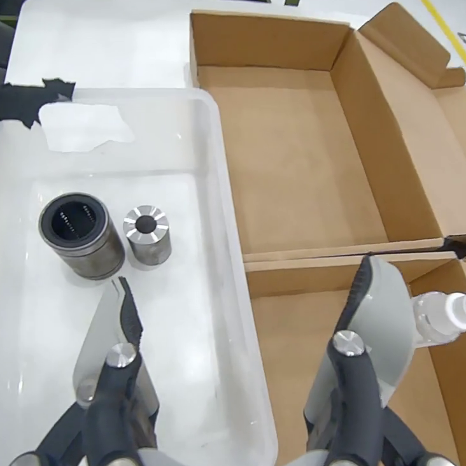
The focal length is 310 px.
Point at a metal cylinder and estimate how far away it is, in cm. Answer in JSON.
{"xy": [75, 223], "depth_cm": 26.5}
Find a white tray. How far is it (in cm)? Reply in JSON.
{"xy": [10, 314], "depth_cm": 26.5}
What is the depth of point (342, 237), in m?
0.349
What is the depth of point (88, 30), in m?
0.398
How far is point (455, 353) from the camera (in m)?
0.290
